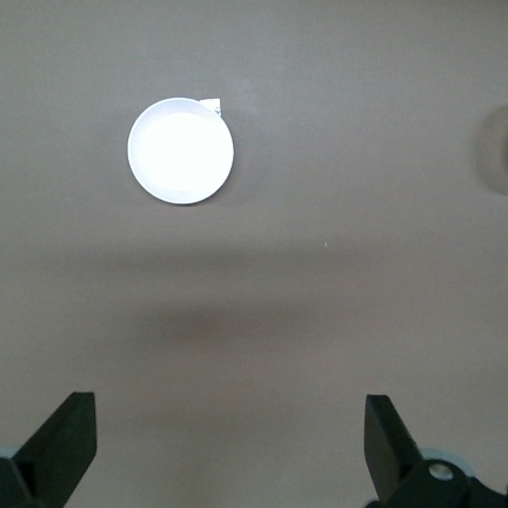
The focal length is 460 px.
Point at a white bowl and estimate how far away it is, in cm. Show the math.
Pixel: (180, 148)
Edges: (181, 98), (181, 204)
Size in the image = 204 - 98 = 106 px
Real size ≈ 12.2 cm
Depth = focal length × real size / size in the image = 460 × 12.2 / 106 = 52.9 cm
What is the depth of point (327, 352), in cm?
61.5
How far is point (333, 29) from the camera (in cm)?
55.5
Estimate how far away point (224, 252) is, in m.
0.584
